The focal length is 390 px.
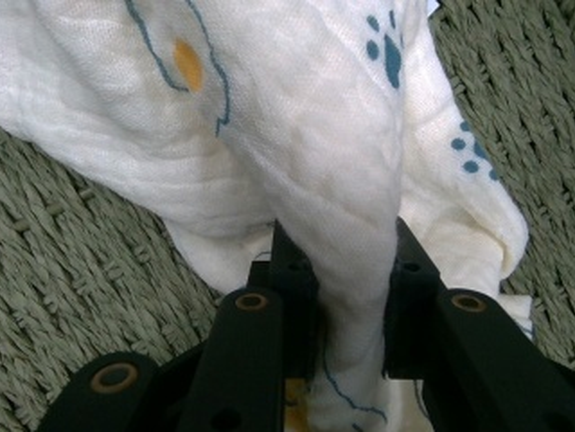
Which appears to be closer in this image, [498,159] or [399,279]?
[399,279]

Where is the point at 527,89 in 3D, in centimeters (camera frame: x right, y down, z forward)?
(7.7, -4.0, 12.1)

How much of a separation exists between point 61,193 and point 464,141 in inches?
4.56

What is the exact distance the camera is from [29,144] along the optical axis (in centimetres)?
11.7

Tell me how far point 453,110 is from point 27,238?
0.128 metres

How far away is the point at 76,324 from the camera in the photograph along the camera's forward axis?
12.5 cm

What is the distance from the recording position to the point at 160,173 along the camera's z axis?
0.305 ft

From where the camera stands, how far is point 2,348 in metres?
0.124

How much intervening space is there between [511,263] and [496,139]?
0.142ft

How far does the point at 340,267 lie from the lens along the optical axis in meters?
0.077

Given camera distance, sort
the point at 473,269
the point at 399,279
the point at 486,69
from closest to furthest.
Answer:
the point at 399,279
the point at 473,269
the point at 486,69

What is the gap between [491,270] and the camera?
0.322 ft

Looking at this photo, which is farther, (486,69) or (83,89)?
(486,69)

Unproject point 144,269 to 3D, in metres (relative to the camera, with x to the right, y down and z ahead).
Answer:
(-0.045, 0.017, 0.123)

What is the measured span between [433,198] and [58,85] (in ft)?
0.317

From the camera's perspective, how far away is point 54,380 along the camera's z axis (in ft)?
0.414

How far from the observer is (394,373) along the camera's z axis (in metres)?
0.081
